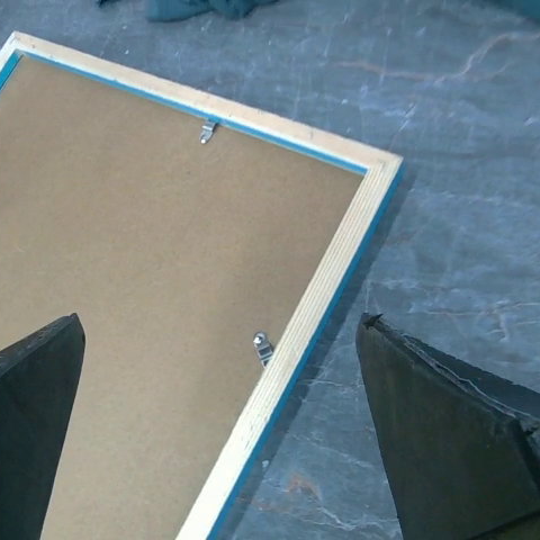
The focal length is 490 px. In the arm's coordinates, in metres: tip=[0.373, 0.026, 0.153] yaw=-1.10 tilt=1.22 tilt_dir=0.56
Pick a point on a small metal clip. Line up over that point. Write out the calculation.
Small metal clip: at (210, 124)
Spot straight below the gripper: (277, 373)
Error right in the picture ≈ -0.039 m
Error up in the picture ≈ 0.169 m
Picture right, in the arm's axes = (cos(yaw), sin(yaw)) = (cos(-1.10), sin(-1.10)) = (0.454, -0.891)
Picture up, in the arm's axes = (-sin(yaw), cos(yaw)) = (0.891, 0.454)
Move = error right · picture right + error up · picture up = -0.039 · (0.454, -0.891) + 0.169 · (0.891, 0.454) = (0.133, 0.111) m
New position = tip + move = (0.373, 0.026) + (0.133, 0.111) = (0.506, 0.137) m
Length of the move = √(0.133² + 0.111²) = 0.173 m
Already lined up (within 0.02 m)? 0.173 ≥ 0.02, so no
